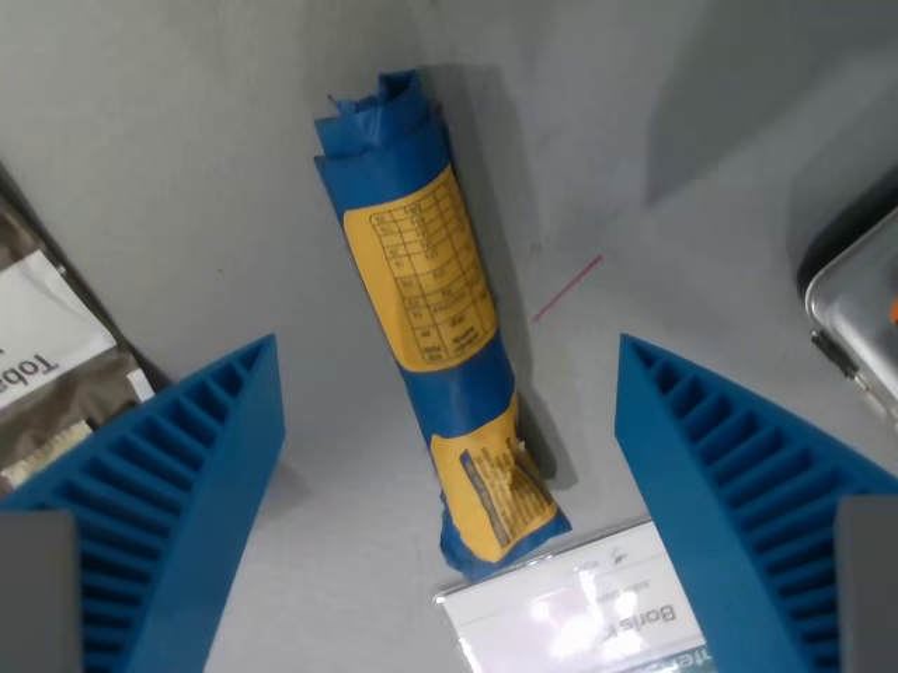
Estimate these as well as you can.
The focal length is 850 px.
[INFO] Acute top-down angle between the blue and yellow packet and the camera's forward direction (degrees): 17
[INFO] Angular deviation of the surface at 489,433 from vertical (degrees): 72
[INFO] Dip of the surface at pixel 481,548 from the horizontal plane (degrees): 16
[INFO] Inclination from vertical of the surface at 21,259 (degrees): 85
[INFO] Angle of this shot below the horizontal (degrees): 66
